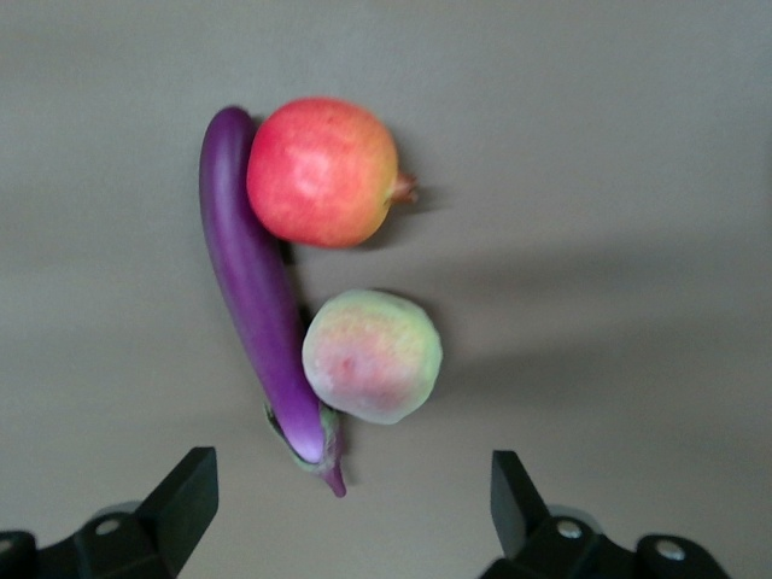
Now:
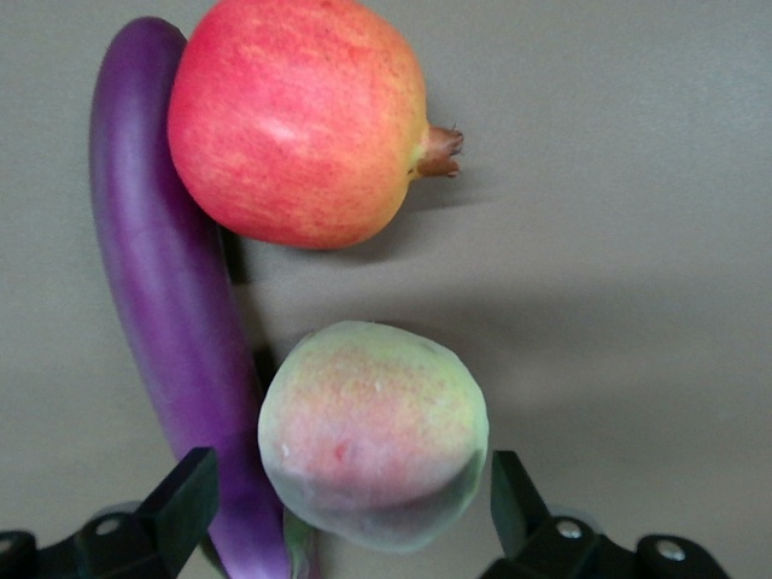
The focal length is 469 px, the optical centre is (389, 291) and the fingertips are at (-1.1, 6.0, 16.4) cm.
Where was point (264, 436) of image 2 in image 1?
[305, 356]
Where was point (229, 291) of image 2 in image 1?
[283, 270]
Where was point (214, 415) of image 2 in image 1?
[276, 345]
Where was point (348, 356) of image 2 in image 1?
[351, 311]
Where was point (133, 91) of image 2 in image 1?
[224, 156]
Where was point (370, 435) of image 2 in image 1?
[362, 355]
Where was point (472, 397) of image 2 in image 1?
[426, 335]
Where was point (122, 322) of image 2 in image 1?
[222, 292]
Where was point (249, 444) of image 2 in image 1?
[297, 362]
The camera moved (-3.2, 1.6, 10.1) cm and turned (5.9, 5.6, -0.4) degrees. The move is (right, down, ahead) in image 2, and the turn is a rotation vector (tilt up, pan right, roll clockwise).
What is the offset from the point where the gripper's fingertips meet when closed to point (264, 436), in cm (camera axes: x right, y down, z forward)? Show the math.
Same point in image 1: (305, 356)
Lens distortion: small
Corrected for the turn = (305, 356) rotated by (-5.9, -5.6, 0.4) degrees = (254, 407)
Disparity in y = 407 - 436 = -29 px
Pixels from centre = 407 - 291 = 116 px
Depth = (focal length · move down - pixels from centre · move ahead) / disparity = (469 · 1.6 - 116 · 10.1) / (-29) = (750.4 - 1171.6) / (-29) = -421.2 / (-29) = 14.5 cm
Right of the camera = (x - centre x) · depth / focal length = (264 - 389) · 14.5 / 469 = -3.9 cm
Down from the camera = (y - centre y) · depth / focal length = (436 - 291) · 14.5 / 469 = 4.5 cm
From the fingertips = (right, down, depth) - fingertips = (-3.9, 4.5, 14.5) - (-1.1, 6.0, 16.4) = (-2.8, -1.5, -1.9) cm
Would the fingertips close on that exact spot? maybe
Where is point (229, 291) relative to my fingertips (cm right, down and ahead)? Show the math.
Same point in image 1: (283, 270)
Lens distortion: small
Corrected for the turn = (283, 270) rotated by (-5.9, -5.6, 0.4) degrees = (233, 318)
Disparity in y = 318 - 291 = 27 px
Pixels from centre = 318 - 291 = 27 px
Depth = (focal length · move down - pixels from centre · move ahead) / disparity = (469 · 1.6 - 27 · 10.1) / 27 = (750.4 - 272.7) / 27 = 477.7 / 27 = 17.7 cm
Right of the camera = (x - centre x) · depth / focal length = (229 - 389) · 17.7 / 469 = -6.0 cm
Down from the camera = (y - centre y) · depth / focal length = (291 - 291) · 17.7 / 469 = 0.0 cm
From the fingertips = (right, down, depth) - fingertips = (-6.0, 0.0, 17.7) - (-1.1, 6.0, 16.4) = (-4.9, -6.0, 1.3) cm
Would the fingertips close on that exact spot? no
